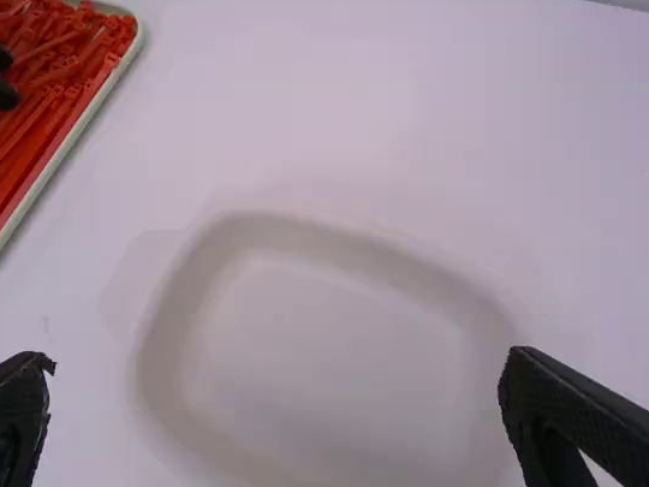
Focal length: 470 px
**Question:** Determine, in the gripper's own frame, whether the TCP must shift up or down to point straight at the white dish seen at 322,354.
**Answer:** down

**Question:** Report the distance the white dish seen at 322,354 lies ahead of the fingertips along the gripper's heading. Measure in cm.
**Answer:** around 13.2 centimeters

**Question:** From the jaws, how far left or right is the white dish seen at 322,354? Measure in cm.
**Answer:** 2.6 centimeters right

